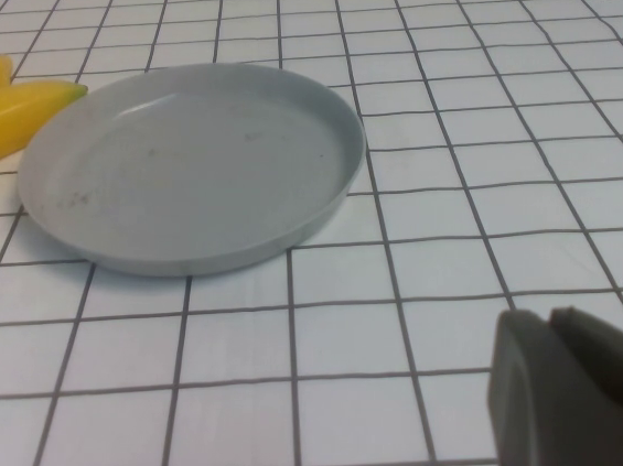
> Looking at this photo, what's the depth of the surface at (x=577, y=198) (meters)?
The depth is 0.356 m.
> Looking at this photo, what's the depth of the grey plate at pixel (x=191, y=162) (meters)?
The depth is 0.392 m.
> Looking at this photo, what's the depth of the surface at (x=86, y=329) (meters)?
The depth is 0.298 m.
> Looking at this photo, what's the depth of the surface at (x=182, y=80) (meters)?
The depth is 0.449 m.
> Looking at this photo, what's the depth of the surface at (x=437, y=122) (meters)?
The depth is 0.419 m.
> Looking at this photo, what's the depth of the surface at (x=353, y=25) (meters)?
The depth is 0.538 m.
